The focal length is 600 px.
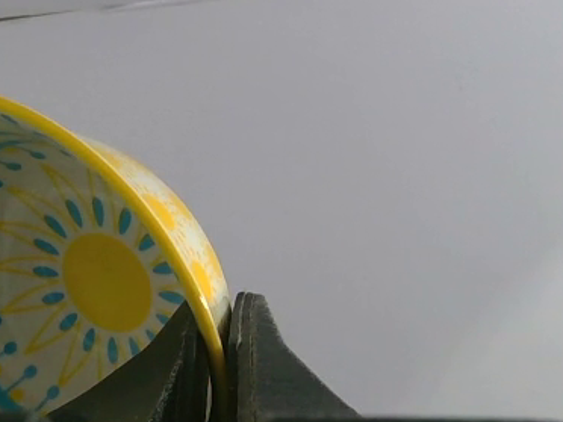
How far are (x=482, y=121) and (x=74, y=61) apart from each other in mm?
421

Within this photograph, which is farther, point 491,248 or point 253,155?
point 491,248

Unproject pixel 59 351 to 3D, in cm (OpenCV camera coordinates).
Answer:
(-6.7, 4.2, 17.4)

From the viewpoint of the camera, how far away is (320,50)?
608mm

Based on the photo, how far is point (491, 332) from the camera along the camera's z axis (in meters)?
0.642

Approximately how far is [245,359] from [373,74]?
0.556 metres

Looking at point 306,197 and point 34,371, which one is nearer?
point 34,371

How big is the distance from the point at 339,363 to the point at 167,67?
342 mm

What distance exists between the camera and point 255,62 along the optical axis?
593 mm

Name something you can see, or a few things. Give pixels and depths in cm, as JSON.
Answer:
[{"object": "yellow bowl", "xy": [43, 269], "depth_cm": 17.3}]

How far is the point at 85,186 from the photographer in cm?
16.0

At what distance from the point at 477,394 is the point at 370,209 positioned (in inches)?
9.10

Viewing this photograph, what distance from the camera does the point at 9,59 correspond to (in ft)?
1.779

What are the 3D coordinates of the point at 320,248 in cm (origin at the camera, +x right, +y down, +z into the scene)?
(3.9, 3.9, 60.4)

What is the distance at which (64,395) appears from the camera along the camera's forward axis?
171 millimetres

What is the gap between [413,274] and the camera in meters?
0.624

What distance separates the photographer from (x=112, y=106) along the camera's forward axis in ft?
1.849
